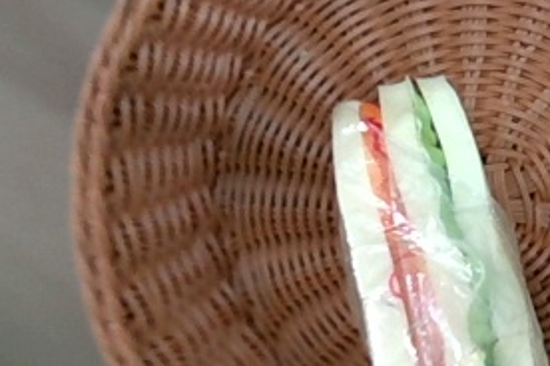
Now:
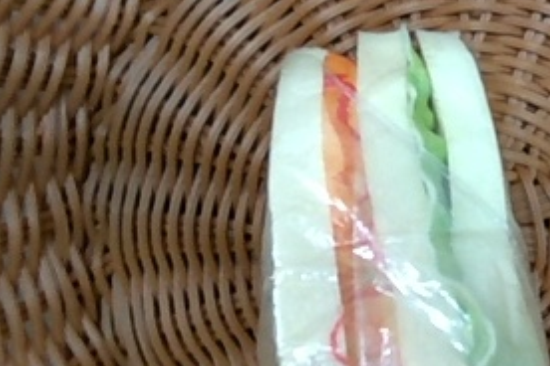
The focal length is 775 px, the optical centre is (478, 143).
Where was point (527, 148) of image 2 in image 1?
[514, 146]
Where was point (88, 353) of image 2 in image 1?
[228, 304]
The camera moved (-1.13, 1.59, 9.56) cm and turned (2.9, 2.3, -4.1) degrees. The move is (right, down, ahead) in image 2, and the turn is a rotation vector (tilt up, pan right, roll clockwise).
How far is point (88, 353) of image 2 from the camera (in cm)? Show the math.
In image 1: (228, 304)
Lens distortion: small
Corrected for the turn = (228, 304) rotated by (-2.9, -2.3, 4.1) degrees = (177, 328)
Shift in x = 177 - 88 = 89 px
Pixels from centre = 177 - 478 = -301 px
Depth = (focal length * move right - pixels from centre * move ahead) / shift = (775 * (-1.13) - (-301) * 9.56) / 89 = (-875.75 - (-2877.56)) / 89 = 2001.81 / 89 = 22.5 cm
